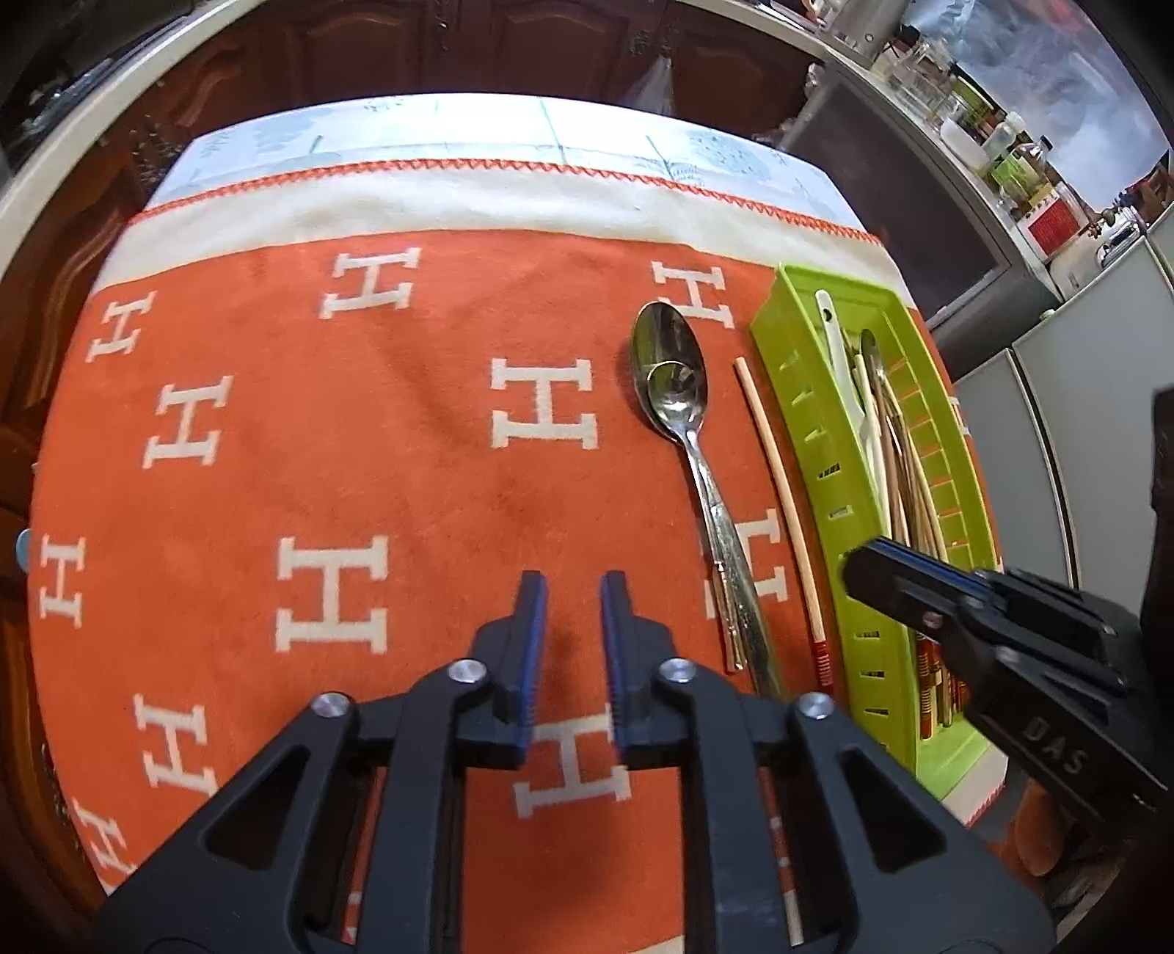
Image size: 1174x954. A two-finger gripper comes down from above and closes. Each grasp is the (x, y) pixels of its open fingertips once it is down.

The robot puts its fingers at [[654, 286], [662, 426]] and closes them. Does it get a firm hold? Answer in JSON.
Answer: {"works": false, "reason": "slips"}

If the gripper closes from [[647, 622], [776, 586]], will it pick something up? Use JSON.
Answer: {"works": false, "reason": "misses"}

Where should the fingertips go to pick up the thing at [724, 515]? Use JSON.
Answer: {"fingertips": [[578, 379], [741, 393]]}

